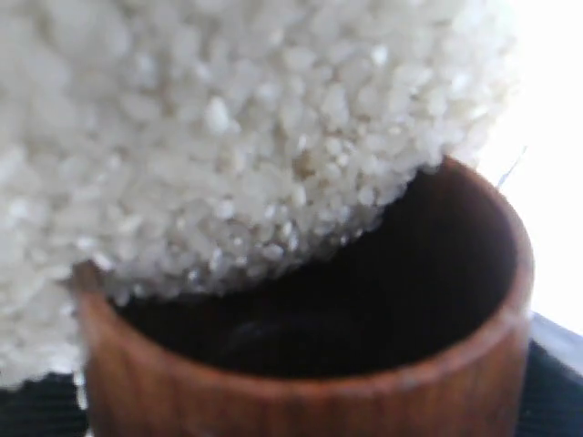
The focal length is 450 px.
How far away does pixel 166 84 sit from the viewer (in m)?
0.059

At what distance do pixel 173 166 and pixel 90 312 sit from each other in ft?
0.077

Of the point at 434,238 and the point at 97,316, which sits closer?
the point at 97,316

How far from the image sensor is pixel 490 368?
61 mm

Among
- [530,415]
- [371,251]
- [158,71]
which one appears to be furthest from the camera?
[371,251]

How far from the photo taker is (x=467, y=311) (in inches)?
3.79

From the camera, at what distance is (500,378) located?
0.211 feet

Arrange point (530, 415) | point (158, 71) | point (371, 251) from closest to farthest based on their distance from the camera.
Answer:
point (158, 71) → point (530, 415) → point (371, 251)

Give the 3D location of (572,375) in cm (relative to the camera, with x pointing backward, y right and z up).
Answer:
(-7.0, 4.3, -2.7)

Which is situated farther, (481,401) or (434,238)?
(434,238)

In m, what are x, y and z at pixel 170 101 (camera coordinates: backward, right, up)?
(-0.060, -0.016, 0.013)

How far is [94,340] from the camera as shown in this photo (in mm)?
64

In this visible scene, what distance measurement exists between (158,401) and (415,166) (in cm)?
6.5

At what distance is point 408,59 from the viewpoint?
74 millimetres

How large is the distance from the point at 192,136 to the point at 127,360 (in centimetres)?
3.1

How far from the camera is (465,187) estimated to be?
9.1 centimetres

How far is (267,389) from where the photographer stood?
0.175ft

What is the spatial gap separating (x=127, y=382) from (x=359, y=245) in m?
0.068

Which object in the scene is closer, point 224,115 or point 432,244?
point 224,115

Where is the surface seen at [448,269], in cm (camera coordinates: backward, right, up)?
(-9.9, 3.5, -1.6)

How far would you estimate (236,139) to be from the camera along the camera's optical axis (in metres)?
0.069

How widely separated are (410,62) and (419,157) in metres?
0.024

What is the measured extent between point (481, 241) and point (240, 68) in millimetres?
58
